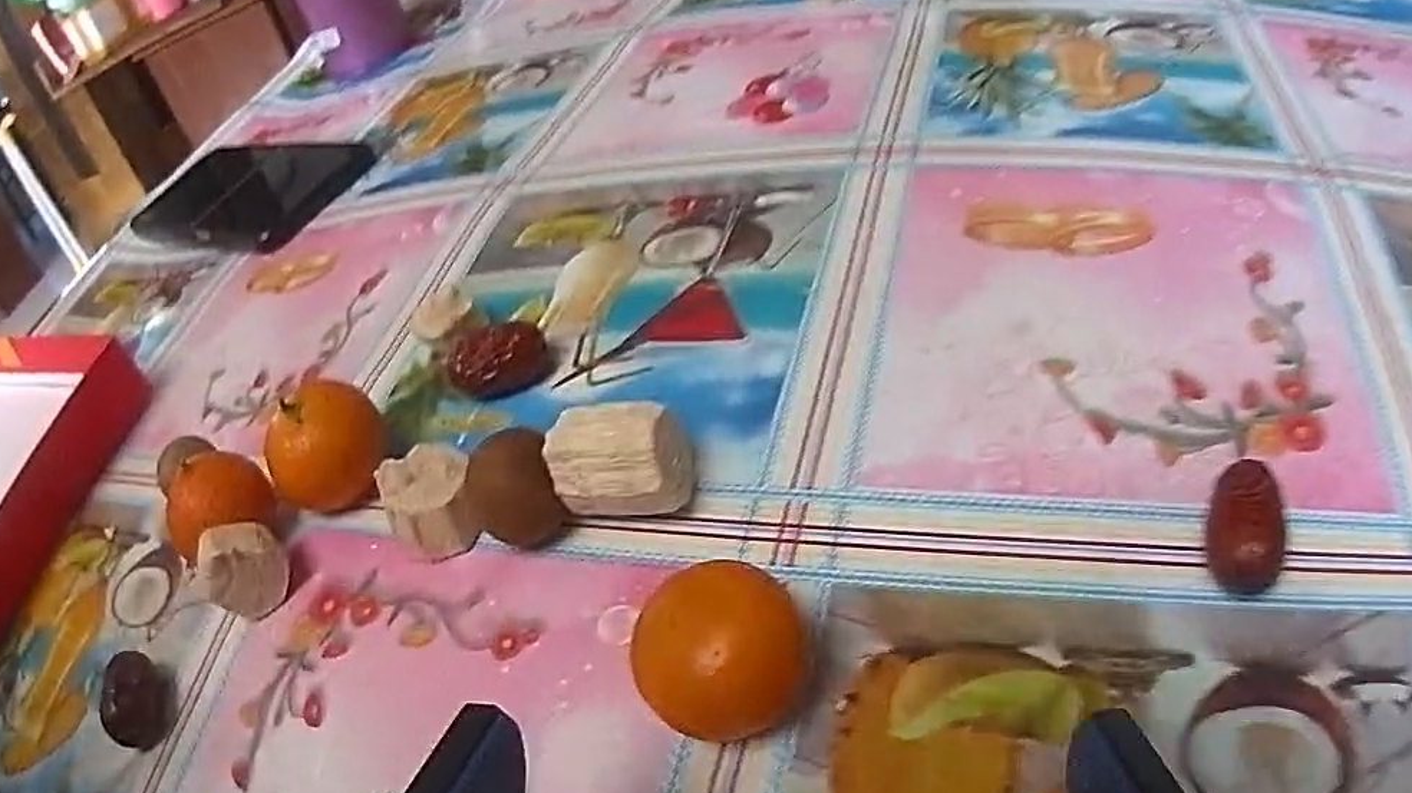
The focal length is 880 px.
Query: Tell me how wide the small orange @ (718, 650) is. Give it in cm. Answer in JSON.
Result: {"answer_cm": 3.1}
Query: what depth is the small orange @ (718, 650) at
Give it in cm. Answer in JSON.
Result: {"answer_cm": 14.4}
